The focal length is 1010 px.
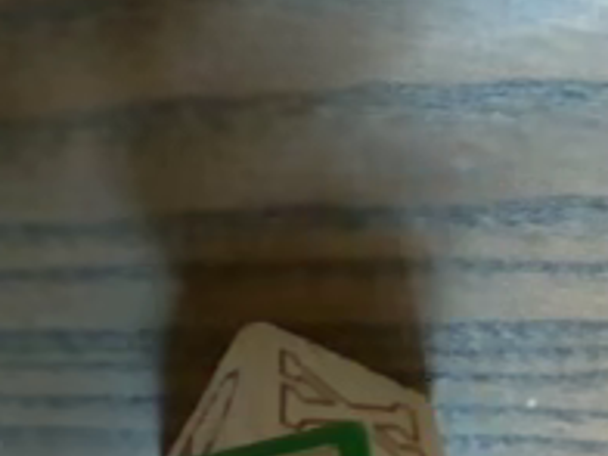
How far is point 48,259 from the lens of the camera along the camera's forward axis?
5.20 inches

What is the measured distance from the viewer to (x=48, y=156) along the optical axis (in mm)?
127

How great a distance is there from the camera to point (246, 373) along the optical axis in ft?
0.411

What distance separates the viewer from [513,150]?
127 millimetres

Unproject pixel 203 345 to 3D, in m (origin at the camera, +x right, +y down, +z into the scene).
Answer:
(-0.014, 0.016, 0.137)

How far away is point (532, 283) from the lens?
134mm

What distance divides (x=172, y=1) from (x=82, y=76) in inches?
0.56

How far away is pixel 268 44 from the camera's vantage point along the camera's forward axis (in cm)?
12.2

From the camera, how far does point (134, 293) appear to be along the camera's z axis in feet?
0.440

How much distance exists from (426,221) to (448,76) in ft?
0.062

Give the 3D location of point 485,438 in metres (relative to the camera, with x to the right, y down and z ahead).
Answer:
(0.026, 0.031, 0.144)

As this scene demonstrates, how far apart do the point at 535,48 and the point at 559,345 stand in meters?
0.041

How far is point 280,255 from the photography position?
133 mm

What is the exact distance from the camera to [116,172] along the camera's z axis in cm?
12.8

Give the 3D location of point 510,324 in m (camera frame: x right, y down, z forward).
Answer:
(0.028, 0.013, 0.137)

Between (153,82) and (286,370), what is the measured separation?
0.128 feet

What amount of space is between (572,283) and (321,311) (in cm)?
3.4

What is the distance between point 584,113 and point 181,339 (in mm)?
60
